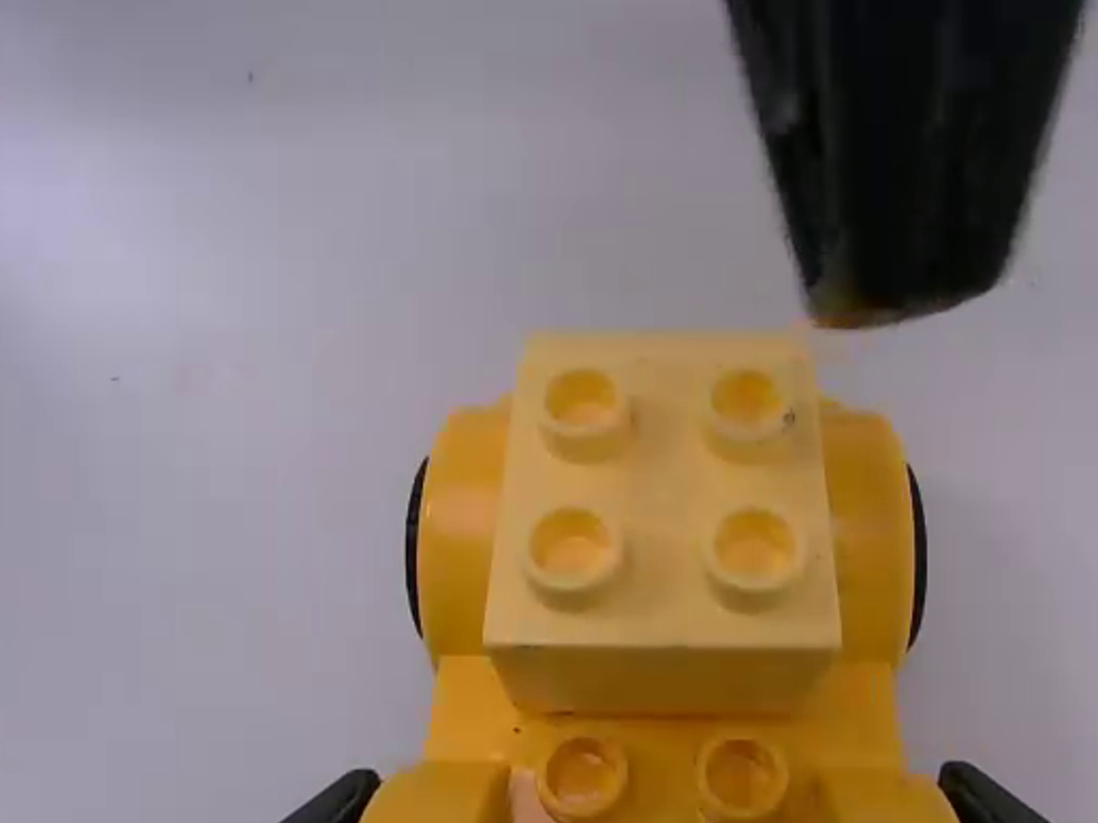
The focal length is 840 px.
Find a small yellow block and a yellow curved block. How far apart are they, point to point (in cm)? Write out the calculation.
Small yellow block: pixel (661, 584), depth: about 8.1 cm
Yellow curved block: pixel (661, 811), depth: about 8.6 cm
Difference in the image plane: about 2.4 cm
Depth difference = 8.6 - 8.1 = 0.5 cm
Straight-line distance = sqrt(difference in the image plane^2 + depth difference^2) = sqrt(2.4^2 + 0.5^2) = 2.5 cm
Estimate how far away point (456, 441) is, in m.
0.102
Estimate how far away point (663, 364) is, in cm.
9.2
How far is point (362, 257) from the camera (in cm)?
16.9
